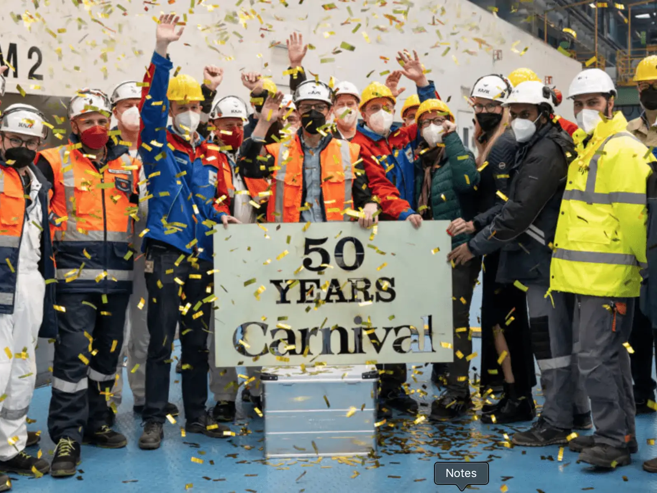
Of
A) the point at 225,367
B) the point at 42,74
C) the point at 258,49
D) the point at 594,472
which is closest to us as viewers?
the point at 594,472

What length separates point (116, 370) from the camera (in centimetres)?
581

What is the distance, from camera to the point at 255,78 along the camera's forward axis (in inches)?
237

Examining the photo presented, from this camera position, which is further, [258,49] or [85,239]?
[258,49]

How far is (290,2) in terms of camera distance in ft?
35.8

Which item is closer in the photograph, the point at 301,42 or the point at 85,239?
the point at 85,239

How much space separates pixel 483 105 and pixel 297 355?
2.22 metres

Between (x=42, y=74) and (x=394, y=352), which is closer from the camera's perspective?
(x=394, y=352)

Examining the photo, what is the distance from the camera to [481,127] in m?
5.68

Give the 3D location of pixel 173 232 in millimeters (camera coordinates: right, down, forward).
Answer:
(-1008, -89, 5114)

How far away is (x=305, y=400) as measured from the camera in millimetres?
4850

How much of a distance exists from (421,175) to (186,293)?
2.04 meters

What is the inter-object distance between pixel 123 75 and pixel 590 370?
6357 mm

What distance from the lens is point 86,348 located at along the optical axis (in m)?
4.95

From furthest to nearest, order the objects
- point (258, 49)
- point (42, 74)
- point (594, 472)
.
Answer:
point (258, 49), point (42, 74), point (594, 472)

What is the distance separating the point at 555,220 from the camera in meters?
5.02

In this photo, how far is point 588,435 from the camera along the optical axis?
506 centimetres

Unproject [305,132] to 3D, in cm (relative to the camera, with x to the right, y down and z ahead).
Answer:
(-15, -79, 540)

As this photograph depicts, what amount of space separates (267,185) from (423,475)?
8.00 ft

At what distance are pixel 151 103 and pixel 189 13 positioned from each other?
5.16 metres

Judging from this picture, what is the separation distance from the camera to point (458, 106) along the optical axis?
1601cm

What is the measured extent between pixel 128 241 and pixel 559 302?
9.20 ft

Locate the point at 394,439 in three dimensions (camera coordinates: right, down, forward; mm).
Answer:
(434, 1267, 5130)
